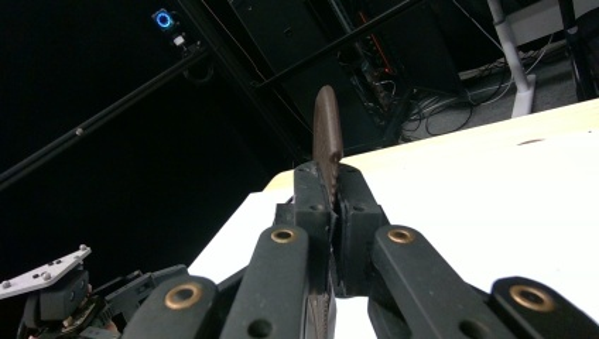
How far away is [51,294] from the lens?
275 mm

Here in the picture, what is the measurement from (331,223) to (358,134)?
5.640 ft

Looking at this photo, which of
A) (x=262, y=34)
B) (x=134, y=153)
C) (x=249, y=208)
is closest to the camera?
(x=249, y=208)

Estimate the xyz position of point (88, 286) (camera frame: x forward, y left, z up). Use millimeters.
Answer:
(324, 224, -125)

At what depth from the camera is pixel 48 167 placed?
1.010m

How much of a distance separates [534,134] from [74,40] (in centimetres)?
138.2

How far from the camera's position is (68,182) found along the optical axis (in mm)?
1045

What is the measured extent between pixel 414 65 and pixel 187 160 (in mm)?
1396

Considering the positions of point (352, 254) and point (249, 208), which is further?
point (249, 208)

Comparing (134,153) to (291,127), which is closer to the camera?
(134,153)

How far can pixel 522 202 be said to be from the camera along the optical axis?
0.940 feet

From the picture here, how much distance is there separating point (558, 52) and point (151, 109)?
2003mm

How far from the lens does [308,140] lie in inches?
67.37

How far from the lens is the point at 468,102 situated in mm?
1671

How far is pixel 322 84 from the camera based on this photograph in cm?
162.4

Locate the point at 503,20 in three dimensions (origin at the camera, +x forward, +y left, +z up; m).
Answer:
(1.305, -0.877, 0.636)

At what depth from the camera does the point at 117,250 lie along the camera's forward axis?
114.2cm
